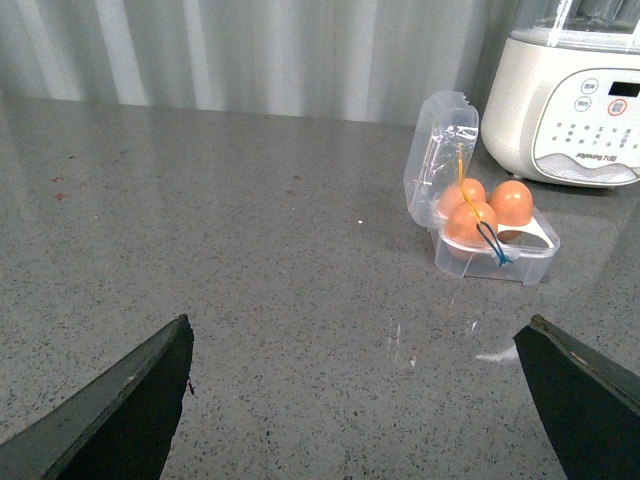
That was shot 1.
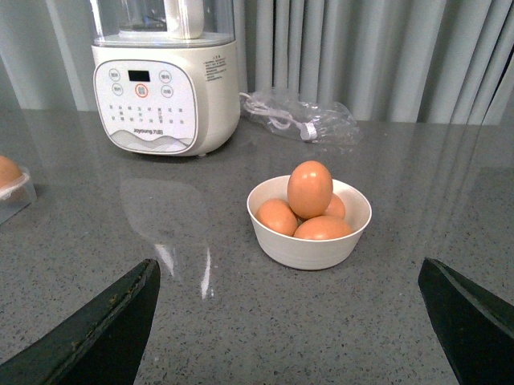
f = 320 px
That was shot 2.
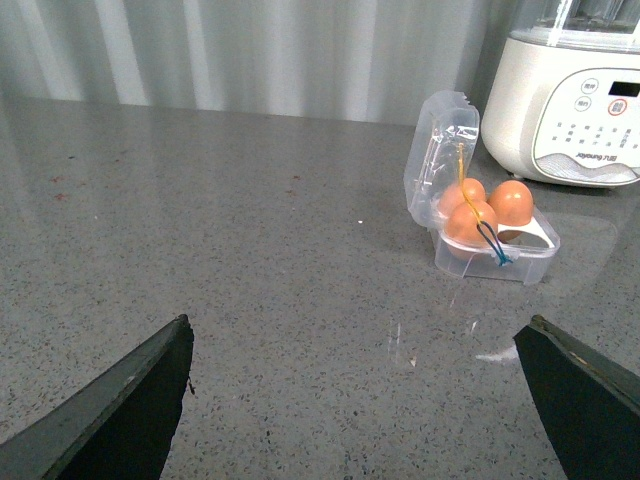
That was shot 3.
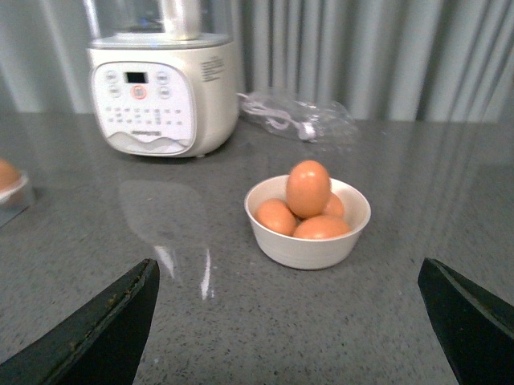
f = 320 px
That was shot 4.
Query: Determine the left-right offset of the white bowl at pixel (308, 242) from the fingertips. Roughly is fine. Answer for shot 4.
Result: right by 3cm
